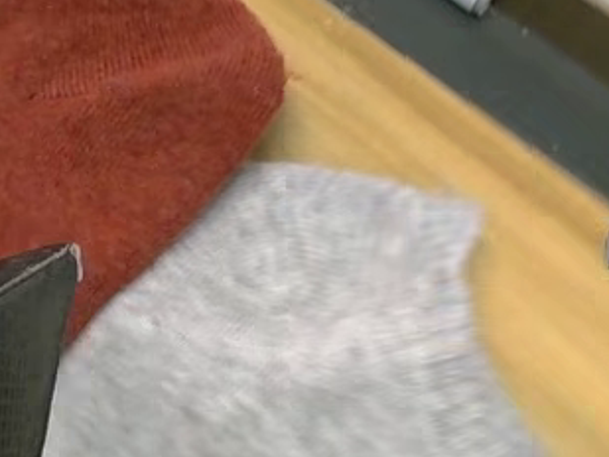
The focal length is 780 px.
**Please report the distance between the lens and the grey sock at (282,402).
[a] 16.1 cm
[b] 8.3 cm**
a

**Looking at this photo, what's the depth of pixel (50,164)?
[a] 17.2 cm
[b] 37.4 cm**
a

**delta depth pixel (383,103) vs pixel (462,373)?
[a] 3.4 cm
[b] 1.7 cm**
a

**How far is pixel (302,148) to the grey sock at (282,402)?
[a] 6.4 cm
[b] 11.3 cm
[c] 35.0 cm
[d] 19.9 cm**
a

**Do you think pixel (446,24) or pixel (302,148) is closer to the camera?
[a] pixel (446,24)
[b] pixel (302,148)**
b

